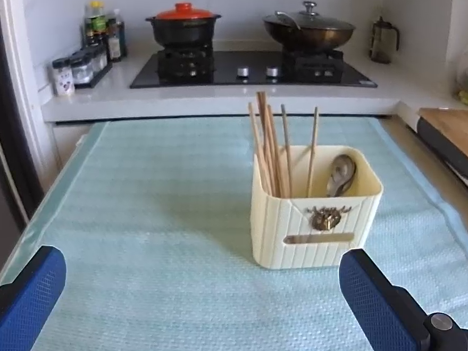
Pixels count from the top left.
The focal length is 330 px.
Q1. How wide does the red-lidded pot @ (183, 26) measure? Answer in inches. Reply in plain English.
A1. The red-lidded pot @ (183, 26) is roughly 8 inches across.

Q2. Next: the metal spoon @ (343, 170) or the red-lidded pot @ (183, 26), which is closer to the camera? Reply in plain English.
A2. Looking at the metal spoon @ (343, 170) and the red-lidded pot @ (183, 26), the camera sits closer to the metal spoon.

